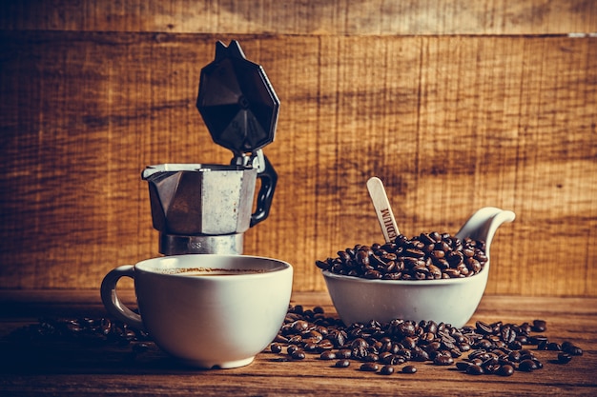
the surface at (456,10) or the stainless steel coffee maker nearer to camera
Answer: stainless steel coffee maker
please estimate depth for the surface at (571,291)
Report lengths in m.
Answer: 0.952
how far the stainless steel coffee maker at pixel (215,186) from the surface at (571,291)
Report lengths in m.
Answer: 0.368
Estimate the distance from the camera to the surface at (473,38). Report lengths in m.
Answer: 0.934
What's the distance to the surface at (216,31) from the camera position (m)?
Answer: 0.935
